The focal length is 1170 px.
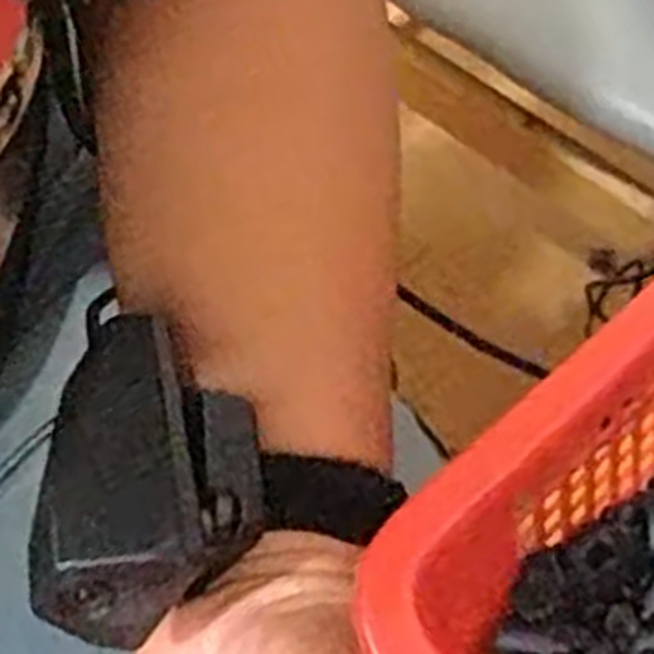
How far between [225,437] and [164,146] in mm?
77

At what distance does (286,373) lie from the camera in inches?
10.97

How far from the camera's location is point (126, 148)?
296 millimetres

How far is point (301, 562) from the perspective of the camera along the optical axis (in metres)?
0.259

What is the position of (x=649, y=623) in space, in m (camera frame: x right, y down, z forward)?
(0.071, 0.064, 0.270)

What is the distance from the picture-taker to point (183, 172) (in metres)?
0.287

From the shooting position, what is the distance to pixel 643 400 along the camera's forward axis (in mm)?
261

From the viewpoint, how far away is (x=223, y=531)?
0.246 meters

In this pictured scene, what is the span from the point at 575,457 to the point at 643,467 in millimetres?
43

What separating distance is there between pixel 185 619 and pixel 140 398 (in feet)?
0.159

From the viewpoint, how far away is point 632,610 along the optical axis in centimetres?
26.9

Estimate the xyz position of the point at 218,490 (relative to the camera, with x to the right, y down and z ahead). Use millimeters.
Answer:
(-23, 33, 251)

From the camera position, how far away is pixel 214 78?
287mm

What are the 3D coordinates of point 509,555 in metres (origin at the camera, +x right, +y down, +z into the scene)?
(0.038, 0.047, 0.252)

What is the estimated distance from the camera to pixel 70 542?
23.3cm
